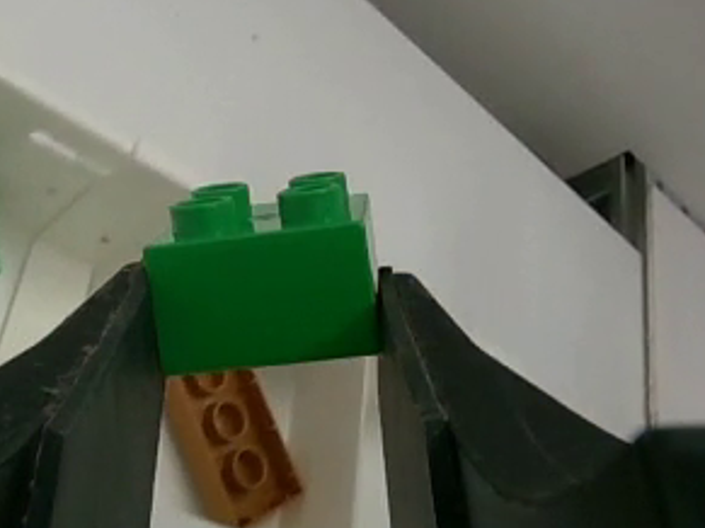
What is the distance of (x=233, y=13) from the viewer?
1.313 ft

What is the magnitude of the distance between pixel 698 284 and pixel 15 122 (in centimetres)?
48.5

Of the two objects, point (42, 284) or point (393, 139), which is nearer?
point (42, 284)

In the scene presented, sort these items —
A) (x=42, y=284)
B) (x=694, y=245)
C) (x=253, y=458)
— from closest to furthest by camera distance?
(x=42, y=284)
(x=253, y=458)
(x=694, y=245)

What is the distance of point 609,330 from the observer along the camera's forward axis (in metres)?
0.528

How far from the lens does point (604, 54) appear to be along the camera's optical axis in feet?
1.806

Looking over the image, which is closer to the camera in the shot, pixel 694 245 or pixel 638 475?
pixel 638 475

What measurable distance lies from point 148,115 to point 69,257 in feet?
0.246

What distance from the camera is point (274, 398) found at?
0.332 m

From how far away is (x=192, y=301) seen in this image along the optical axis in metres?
0.131

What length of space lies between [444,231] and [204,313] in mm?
327

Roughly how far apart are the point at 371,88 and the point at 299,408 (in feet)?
0.592

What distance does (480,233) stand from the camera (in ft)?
1.551

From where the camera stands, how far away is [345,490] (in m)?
0.302

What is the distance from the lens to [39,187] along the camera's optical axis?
0.881 ft

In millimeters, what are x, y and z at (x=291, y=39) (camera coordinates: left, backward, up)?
(28, -421, 101)

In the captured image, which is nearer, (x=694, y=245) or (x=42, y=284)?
(x=42, y=284)

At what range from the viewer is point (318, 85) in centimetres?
42.4

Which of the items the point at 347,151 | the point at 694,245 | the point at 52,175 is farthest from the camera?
the point at 694,245

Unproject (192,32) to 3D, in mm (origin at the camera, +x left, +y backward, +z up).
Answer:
(65, -377, 94)

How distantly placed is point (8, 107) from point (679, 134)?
453mm

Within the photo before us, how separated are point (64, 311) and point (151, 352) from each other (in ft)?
0.549

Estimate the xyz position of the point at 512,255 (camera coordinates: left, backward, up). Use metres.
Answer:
(-0.080, -0.485, 0.005)
